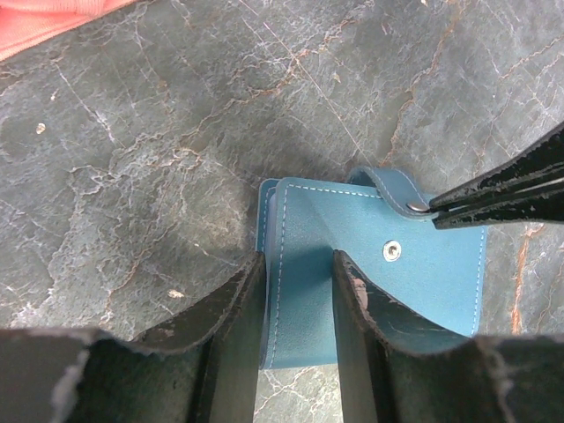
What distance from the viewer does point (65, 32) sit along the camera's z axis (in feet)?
0.449

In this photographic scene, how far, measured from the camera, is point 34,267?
0.436 feet

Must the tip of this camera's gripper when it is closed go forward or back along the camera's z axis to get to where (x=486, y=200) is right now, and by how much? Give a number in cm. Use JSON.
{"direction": "back", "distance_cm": 3.2}

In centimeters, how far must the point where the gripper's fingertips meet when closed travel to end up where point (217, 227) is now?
3.5

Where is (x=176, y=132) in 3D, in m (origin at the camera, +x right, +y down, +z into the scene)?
(-0.041, -0.031, 0.150)

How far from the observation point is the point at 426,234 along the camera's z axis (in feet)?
0.532

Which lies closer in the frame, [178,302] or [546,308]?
[178,302]

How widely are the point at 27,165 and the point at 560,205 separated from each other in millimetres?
164

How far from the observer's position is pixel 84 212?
0.454 feet

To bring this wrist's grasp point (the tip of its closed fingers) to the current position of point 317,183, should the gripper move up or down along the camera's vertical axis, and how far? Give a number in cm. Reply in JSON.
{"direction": "up", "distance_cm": 3.0}

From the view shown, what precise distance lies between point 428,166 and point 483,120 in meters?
0.051

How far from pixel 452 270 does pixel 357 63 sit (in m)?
0.106

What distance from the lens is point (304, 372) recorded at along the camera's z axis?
16.9cm

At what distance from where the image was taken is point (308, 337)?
14.5 centimetres

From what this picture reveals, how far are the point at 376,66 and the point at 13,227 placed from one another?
0.165 m

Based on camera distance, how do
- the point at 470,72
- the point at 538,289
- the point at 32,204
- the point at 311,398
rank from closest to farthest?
the point at 32,204 → the point at 311,398 → the point at 470,72 → the point at 538,289

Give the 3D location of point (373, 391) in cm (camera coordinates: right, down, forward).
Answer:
(1.5, 2.9, 6.1)

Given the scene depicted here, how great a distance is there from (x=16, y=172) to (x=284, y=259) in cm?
9.5

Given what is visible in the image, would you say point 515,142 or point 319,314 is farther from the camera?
point 515,142

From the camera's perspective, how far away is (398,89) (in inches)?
7.48

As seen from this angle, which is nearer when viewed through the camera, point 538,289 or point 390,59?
point 390,59

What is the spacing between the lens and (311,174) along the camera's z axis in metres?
0.171

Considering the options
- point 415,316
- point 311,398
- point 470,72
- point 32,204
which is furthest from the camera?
point 470,72

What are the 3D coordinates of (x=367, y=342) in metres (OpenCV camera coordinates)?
(0.015, 0.023, 0.067)

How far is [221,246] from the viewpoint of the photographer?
156mm

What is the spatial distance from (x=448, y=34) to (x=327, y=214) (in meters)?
0.135

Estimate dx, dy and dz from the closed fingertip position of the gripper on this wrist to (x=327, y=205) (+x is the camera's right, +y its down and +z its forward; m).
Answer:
(0.012, -0.021, -0.002)
